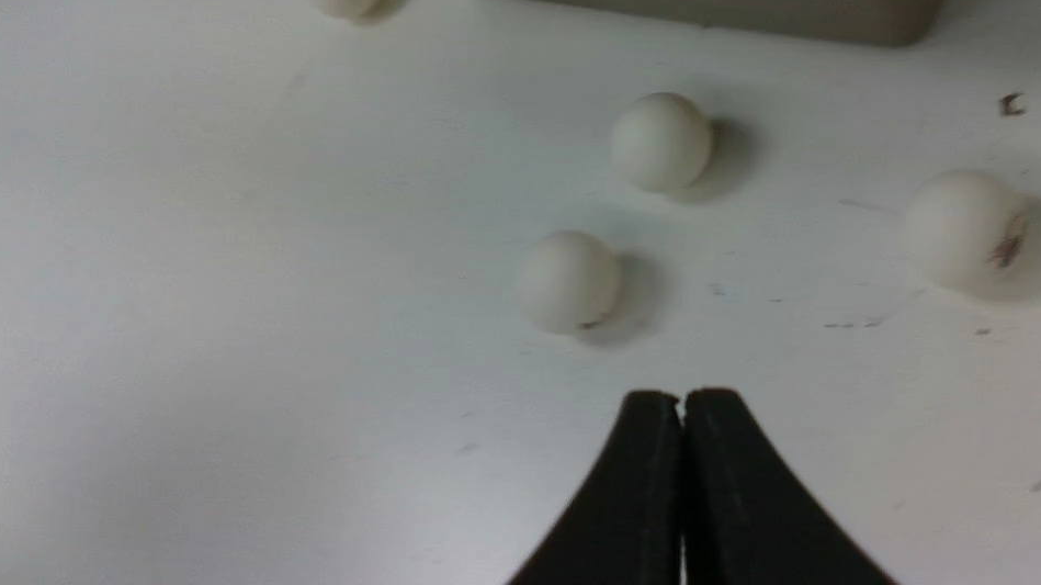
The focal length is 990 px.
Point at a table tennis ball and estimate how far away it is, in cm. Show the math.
Pixel: (662, 136)
Endpoints: (611, 143), (712, 143)
Size in pixels = 712 - 611 = 101 px
True size: about 4.0 cm
Depth = focal length * true size / size in pixels = 990 * 4.0 / 101 = 39.2 cm
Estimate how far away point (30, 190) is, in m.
0.571
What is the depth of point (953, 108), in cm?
38.1
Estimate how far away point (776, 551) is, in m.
0.080
